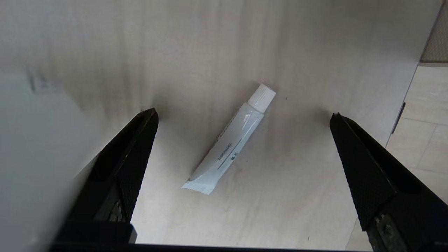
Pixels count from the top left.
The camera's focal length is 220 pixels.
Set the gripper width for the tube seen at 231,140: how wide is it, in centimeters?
1.5

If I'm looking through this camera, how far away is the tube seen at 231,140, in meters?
0.129

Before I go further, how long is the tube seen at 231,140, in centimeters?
7.8

